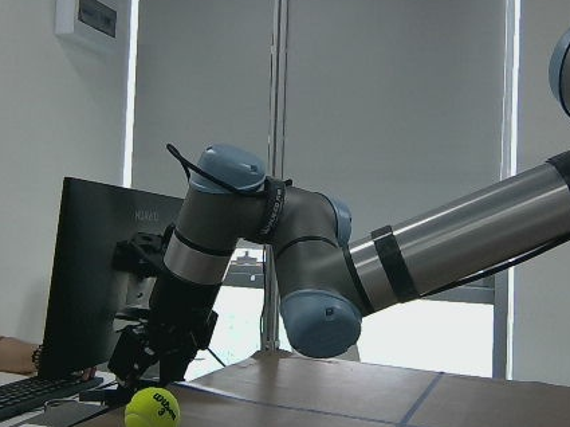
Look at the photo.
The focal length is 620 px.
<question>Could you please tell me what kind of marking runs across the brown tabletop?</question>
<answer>The brown tabletop is marked with blue lines.</answer>
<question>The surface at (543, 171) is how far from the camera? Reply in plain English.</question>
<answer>Maybe 560 millimeters.</answer>
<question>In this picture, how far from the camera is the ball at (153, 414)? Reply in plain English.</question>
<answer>Close to 776 millimeters.</answer>
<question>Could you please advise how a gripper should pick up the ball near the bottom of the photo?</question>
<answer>Please close the gripper gently around the middle of the ball, as it could roll away if nudged.</answer>
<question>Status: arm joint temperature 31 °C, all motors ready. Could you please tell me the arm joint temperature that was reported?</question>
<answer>The reported arm joint temperature is 31 °C.</answer>
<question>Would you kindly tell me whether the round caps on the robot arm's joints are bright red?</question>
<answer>Actually, the round caps on the robot arm's joints are a greyish blue, not bright red.</answer>
